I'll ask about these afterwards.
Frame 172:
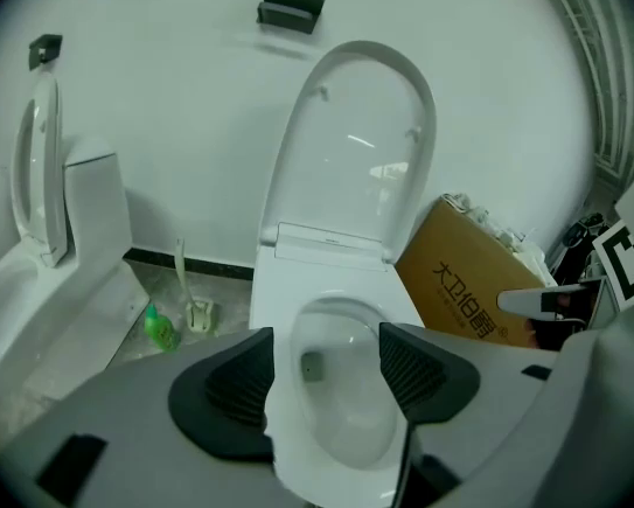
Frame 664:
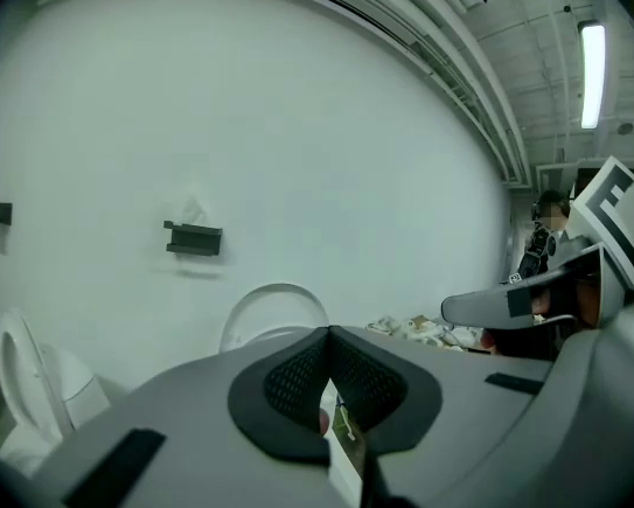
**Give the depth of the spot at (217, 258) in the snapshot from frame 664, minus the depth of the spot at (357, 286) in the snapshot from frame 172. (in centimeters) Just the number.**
17.6

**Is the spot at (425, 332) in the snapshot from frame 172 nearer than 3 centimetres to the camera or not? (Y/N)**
N

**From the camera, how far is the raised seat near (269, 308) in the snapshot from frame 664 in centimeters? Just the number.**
51.4

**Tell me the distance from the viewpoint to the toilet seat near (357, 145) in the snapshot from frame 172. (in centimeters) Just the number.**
36.3

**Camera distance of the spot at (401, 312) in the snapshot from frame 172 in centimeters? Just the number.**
37.3

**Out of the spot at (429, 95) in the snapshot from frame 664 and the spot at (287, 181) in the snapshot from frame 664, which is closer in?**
spot at (287, 181) in the snapshot from frame 664

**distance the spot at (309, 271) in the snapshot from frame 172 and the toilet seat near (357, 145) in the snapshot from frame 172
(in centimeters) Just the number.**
31.2

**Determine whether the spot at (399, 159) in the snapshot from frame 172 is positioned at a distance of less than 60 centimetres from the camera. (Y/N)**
Y

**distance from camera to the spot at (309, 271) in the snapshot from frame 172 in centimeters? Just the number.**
38.5

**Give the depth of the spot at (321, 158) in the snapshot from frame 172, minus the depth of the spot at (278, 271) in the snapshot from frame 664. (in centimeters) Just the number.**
-30.2

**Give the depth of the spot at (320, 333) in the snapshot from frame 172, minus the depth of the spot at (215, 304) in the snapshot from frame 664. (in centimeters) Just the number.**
-9.8

